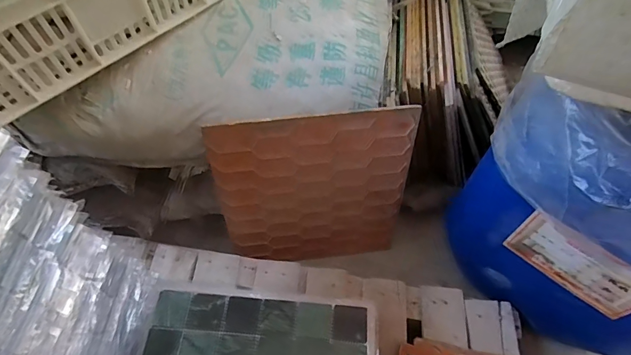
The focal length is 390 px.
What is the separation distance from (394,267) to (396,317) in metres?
0.200

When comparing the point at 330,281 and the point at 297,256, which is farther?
the point at 297,256

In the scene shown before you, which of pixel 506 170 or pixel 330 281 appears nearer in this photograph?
pixel 506 170

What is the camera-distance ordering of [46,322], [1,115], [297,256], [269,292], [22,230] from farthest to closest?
[297,256] > [269,292] > [1,115] > [46,322] > [22,230]

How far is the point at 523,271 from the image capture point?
0.654 meters

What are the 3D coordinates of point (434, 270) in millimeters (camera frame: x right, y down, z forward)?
(272, 213, 884)

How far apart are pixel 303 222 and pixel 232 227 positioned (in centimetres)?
14.4

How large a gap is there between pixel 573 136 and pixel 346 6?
0.396 meters

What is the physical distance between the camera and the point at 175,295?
23.55 inches

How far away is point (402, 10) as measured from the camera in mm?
803

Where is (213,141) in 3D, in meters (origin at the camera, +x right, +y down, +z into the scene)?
(-0.162, -0.057, 0.611)

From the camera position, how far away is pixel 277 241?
32.64 inches

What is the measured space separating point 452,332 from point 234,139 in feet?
1.693

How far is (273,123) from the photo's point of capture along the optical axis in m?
0.600

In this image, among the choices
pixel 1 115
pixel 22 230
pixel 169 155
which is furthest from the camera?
pixel 169 155

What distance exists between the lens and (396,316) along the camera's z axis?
718mm

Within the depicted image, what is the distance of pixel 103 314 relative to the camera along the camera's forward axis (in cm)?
57.1

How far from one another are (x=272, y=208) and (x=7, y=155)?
1.454ft

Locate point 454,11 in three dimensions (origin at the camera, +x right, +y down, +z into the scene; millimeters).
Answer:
(316, -376, 878)

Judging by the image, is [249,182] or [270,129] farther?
[249,182]

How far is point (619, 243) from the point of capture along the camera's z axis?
453 mm

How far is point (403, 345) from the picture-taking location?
2.249 feet

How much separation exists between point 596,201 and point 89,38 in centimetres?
68.6
